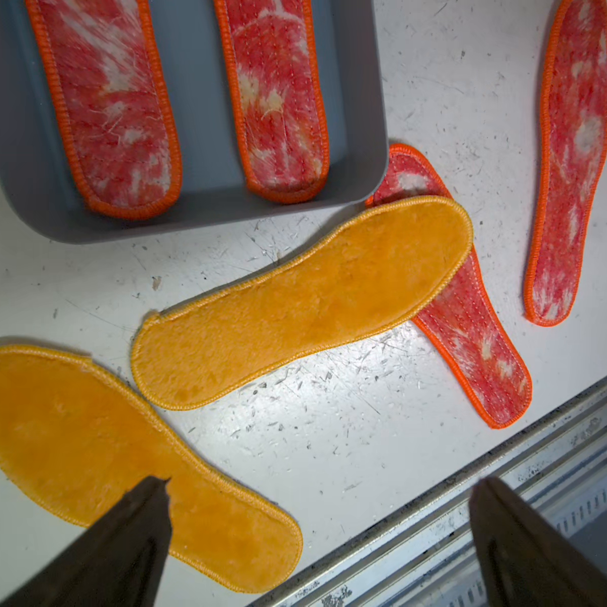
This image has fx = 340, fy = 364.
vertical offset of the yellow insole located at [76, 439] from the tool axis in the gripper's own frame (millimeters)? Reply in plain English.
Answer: The gripper's vertical error to the yellow insole located at [76, 439], expressed in its own frame, is 70 mm down.
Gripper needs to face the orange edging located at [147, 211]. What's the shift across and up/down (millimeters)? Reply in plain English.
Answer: Go 98 mm to the left and 45 mm up.
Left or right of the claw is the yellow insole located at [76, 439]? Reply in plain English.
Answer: Left, judging by the image.
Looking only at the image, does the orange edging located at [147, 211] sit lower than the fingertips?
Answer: No.
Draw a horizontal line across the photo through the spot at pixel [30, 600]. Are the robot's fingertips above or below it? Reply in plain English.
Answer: In the photo, the robot's fingertips are above the spot at pixel [30, 600].
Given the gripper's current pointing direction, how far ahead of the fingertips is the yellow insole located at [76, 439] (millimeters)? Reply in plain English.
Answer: Close to 82 mm.
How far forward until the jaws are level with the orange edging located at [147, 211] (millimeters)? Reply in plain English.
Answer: Around 128 mm to go.
